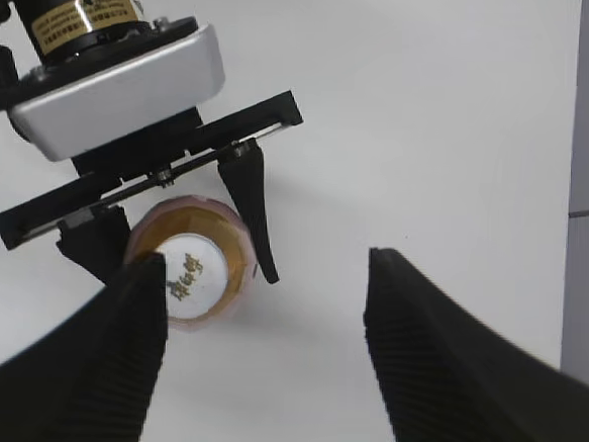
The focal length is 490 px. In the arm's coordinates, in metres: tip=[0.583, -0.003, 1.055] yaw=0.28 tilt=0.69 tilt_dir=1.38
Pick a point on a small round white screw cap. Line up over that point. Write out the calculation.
Small round white screw cap: pixel (192, 278)
Spot straight below the gripper: (208, 281)
Error right in the picture ≈ -0.006 m
Error up in the picture ≈ 0.001 m
Picture right, in the arm's axes = (cos(yaw), sin(yaw)) = (cos(0.28), sin(0.28)) = (0.961, 0.276)
Picture up, in the arm's axes = (-sin(yaw), cos(yaw)) = (-0.276, 0.961)
Move = error right × picture right + error up × picture up = -0.006 × (0.961, 0.276) + 0.001 × (-0.276, 0.961) = (-0.006, -0.001) m
Target = tip + move = (0.583, -0.003) + (-0.006, -0.001) = (0.577, -0.004) m
Length of the move = √((-0.006)² + (-0.001)²) = 0.006 m
Lined up to begin with (within 0.02 m)? 0.006 < 0.02, so yes
